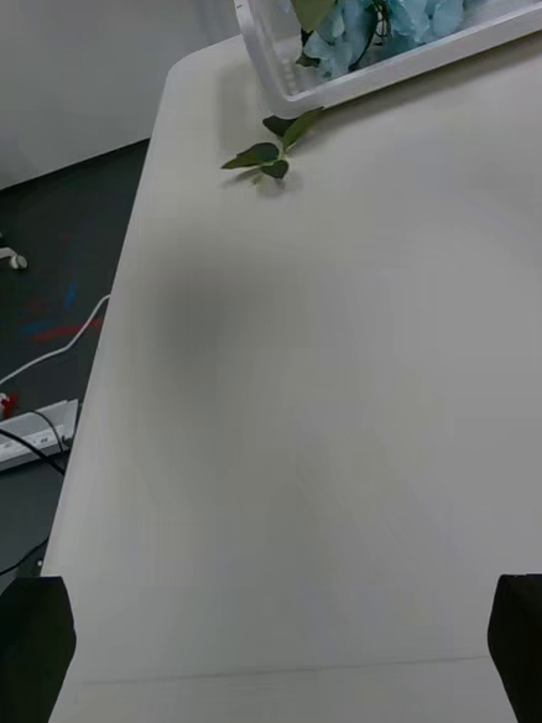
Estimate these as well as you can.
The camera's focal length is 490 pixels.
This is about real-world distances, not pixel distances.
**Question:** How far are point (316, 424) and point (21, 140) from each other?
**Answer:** 2.677 meters

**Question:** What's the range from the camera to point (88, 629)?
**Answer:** 0.285 meters

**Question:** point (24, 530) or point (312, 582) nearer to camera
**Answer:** Point (312, 582)

